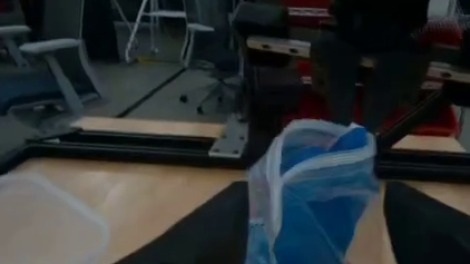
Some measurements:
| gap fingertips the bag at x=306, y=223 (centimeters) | 2.0 |
